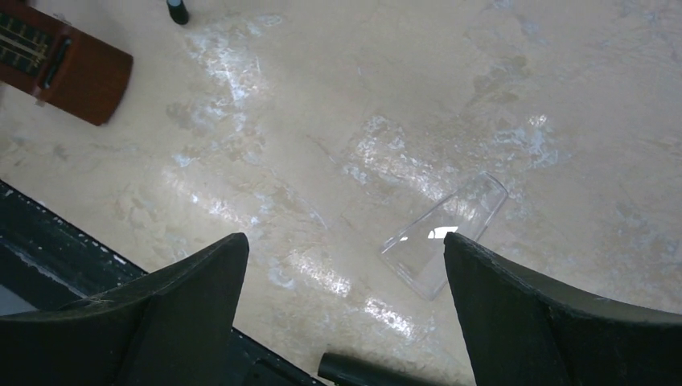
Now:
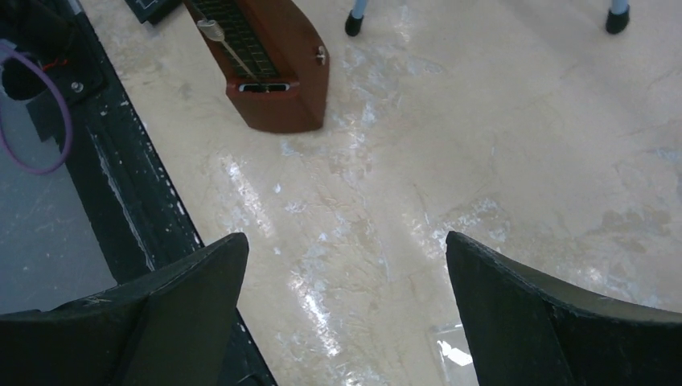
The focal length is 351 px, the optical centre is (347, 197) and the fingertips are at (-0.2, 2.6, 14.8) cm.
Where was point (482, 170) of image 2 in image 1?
[359, 93]
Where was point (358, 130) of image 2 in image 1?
[236, 111]
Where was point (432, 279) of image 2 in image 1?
[361, 208]
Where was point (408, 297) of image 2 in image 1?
[349, 233]
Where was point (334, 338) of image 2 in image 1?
[306, 298]
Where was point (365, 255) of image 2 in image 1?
[297, 217]
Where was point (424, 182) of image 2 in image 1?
[314, 129]
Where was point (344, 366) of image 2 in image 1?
[326, 314]
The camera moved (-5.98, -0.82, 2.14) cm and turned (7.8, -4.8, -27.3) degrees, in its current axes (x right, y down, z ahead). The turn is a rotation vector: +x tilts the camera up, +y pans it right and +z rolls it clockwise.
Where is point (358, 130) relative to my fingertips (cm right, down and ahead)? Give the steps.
Match in image 1: (236, 111)
Lens distortion: small
With the camera's turn undone = (236, 111) rotated by (-7.8, 4.8, 27.3) degrees = (307, 127)
Shift in x = 307 - 358 = -51 px
Pixels from centre = 307 - 347 = -40 px
Depth = (focal length × move right - pixels from centre × move ahead) / shift = (351 × (-5.98) - (-40) × 2.14) / (-51) = (-2098.98 - (-85.6)) / (-51) = -2013.38 / (-51) = 39.5 cm
Right of the camera = (x - centre x) × depth / focal length = (358 - 347) × 39.5 / 351 = 1.2 cm
Down from the camera = (y - centre y) × depth / focal length = (130 - 197) × 39.5 / 351 = -7.5 cm
From the fingertips = (right, down, depth) - fingertips = (1.2, -7.5, 39.5) - (-0.2, 2.6, 14.8) = (1.4, -10.1, 24.7) cm
Is that point where the fingertips would close? no
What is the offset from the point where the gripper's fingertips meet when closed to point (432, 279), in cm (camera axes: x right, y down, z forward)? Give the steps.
Match in image 1: (361, 208)
Lens distortion: small
With the camera's turn undone = (361, 208) rotated by (-7.8, 4.8, 27.3) degrees = (372, 267)
Shift in x = 372 - 432 = -60 px
Pixels from centre = 372 - 347 = 25 px
Depth = (focal length × move right - pixels from centre × move ahead) / shift = (351 × (-5.98) - 25 × 2.14) / (-60) = (-2098.98 - 53.5) / (-60) = -2152.48 / (-60) = 35.9 cm
Right of the camera = (x - centre x) × depth / focal length = (432 - 347) × 35.9 / 351 = 8.7 cm
Down from the camera = (y - centre y) × depth / focal length = (279 - 197) × 35.9 / 351 = 8.4 cm
From the fingertips = (right, down, depth) - fingertips = (8.7, 8.4, 35.9) - (-0.2, 2.6, 14.8) = (8.9, 5.8, 21.1) cm
Is that point where the fingertips would close? no
